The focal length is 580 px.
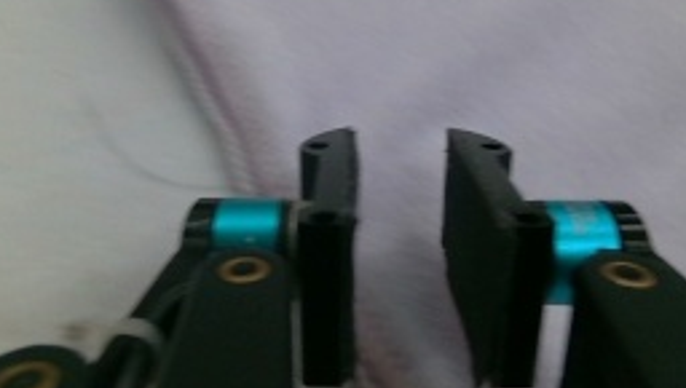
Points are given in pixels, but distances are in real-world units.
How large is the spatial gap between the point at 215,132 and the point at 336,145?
0.047 m

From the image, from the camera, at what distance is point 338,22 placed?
0.524 ft

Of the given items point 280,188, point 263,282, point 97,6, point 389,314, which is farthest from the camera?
point 97,6

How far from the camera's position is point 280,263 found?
2.80 inches

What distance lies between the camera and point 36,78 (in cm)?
13.1

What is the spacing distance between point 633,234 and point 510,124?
7.8cm

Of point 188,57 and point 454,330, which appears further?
point 188,57

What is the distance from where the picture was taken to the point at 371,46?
0.157m

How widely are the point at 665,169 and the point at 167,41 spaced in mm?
135

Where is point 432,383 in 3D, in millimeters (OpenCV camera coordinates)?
(14, 30, 94)

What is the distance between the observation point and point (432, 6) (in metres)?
0.171

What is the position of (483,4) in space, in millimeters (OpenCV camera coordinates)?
(44, -59, 177)

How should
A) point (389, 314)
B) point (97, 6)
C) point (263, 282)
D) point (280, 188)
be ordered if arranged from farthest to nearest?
point (97, 6) > point (280, 188) > point (389, 314) > point (263, 282)

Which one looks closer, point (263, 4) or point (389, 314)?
point (389, 314)

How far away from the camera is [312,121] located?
14.0 centimetres

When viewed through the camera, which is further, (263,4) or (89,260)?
(263,4)

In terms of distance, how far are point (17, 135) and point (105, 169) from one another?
21 millimetres

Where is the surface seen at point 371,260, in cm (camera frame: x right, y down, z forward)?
(0.5, 1.3, 11.3)

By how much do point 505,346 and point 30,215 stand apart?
0.091 meters

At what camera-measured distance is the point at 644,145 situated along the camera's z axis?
0.158 meters

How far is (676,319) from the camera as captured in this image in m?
0.063

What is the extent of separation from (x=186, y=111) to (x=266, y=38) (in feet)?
0.105

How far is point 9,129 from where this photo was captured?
0.123 meters
